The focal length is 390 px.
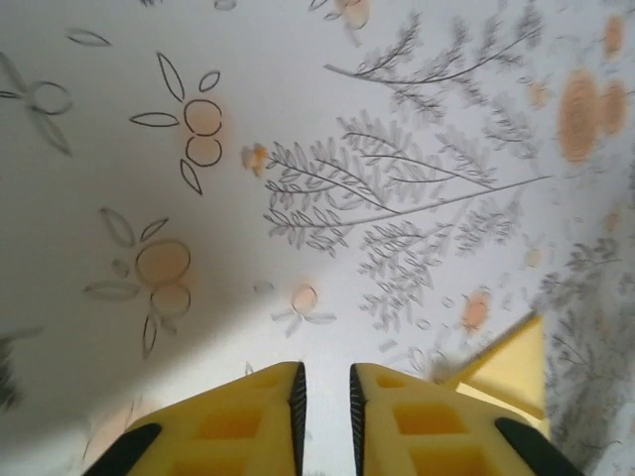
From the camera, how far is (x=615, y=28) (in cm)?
21.0

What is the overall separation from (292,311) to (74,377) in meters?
0.057

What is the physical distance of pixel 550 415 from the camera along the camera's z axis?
0.224 m

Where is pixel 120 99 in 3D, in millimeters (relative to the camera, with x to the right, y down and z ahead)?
(-45, -31, 86)

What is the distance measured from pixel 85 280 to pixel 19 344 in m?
0.018

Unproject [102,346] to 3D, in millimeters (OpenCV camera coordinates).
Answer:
(-51, 25, 90)

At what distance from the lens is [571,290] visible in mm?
219

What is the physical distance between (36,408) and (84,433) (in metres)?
0.013

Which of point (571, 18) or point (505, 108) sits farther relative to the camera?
point (571, 18)

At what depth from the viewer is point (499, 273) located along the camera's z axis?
177 mm

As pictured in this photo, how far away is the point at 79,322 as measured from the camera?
0.087 metres

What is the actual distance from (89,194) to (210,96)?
0.037 metres

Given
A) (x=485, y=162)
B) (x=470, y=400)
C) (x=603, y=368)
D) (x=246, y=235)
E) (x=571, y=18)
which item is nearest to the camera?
(x=470, y=400)

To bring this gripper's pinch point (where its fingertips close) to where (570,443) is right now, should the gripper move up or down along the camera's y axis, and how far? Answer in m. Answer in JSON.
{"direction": "down", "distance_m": 0.097}

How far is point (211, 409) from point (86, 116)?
0.066 metres

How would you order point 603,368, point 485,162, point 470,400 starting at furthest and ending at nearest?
1. point 603,368
2. point 485,162
3. point 470,400

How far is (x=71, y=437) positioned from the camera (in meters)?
0.088

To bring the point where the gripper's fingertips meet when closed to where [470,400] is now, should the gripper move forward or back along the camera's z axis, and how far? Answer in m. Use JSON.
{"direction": "back", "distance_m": 0.023}

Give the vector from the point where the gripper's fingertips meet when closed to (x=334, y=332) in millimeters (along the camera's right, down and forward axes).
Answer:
(3, -3, 34)

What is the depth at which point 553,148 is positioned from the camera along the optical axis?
189 mm

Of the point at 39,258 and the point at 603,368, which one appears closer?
the point at 39,258

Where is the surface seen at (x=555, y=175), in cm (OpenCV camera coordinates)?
(11.8, -3.2, 19.4)

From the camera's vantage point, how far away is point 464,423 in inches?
2.47

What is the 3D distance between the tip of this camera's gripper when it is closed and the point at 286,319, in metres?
0.028

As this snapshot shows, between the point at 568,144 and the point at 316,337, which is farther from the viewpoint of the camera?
the point at 568,144

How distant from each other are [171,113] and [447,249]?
0.112 metres

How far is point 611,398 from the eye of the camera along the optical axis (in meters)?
0.274
